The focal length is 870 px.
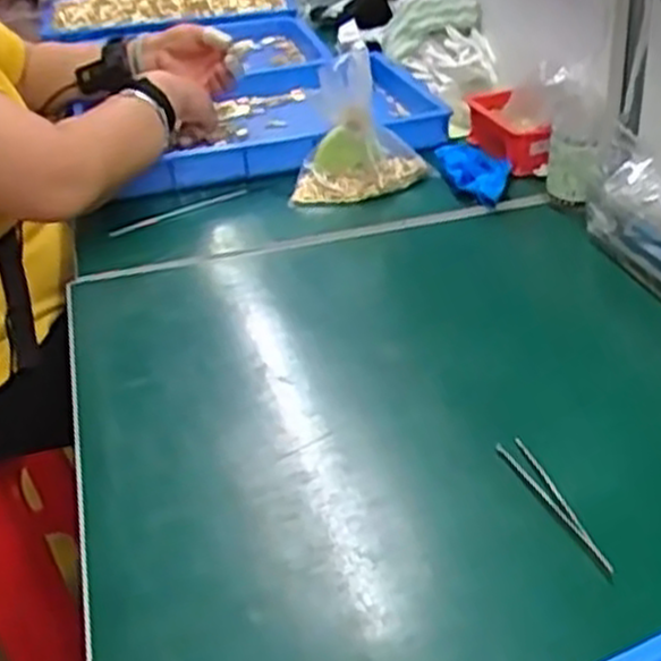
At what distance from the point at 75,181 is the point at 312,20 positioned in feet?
2.65

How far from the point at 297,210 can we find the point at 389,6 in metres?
0.46

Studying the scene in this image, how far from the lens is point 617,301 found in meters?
0.77

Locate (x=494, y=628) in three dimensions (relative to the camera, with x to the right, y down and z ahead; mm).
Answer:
(90, 163, 463)

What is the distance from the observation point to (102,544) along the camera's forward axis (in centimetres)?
53.9

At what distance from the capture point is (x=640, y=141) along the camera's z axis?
85.0cm

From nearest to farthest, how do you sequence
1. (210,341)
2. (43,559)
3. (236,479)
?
1. (236,479)
2. (210,341)
3. (43,559)

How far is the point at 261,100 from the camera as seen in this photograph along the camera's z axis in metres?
1.20

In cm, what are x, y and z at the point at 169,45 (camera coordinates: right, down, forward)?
(-19.7, -35.2, 113.6)

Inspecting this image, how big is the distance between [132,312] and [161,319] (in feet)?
0.12

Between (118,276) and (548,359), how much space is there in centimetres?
40.8

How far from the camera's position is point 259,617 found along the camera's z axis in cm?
48.5

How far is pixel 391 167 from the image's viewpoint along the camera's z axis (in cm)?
96.6

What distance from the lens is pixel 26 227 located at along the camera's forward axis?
1.03 m

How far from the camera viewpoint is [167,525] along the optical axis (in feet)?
1.82

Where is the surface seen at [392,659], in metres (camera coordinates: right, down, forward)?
(0.033, 0.175, 0.453)

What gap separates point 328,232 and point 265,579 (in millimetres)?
458

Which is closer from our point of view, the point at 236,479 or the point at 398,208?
the point at 236,479

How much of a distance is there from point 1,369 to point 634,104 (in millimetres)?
716

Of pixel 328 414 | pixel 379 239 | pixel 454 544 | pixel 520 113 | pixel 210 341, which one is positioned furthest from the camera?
pixel 520 113

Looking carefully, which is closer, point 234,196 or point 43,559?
point 234,196

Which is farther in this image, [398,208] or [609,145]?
[398,208]

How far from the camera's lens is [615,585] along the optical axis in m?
0.48
